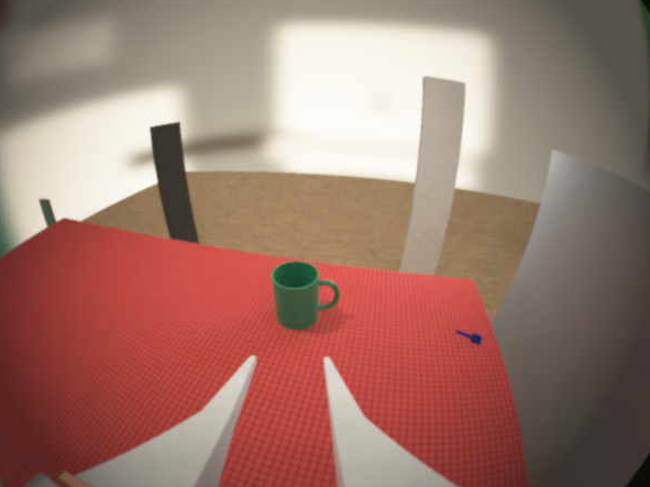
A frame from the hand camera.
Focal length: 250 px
Query: how far in front of the tool tip is the mug, along the approach
Result: 258mm.
Query: How far should the end effector advance along its axis to be level with the key?
Result: 230mm.
Query: Ignoring left-right and up-down, how far ahead of the fingers along the tool axis is the spot at pixel (x=288, y=350)?
Result: 249mm.
Query: Along the line the hand is pointing, how far ahead of the fingertips does the spot at pixel (x=265, y=417) lie?
Result: 140mm.
Query: find the forward offset of the spot at pixel (x=101, y=425) from the fingertips along the tool axis
Result: 70mm.
Query: What's the planar correction from the current tool axis to the spot at pixel (x=101, y=425)?
Result: Left: 296mm, down: 216mm.
Query: How far laterally do the gripper fingers have to travel to be aligned with the key?
Result: Right: 313mm.
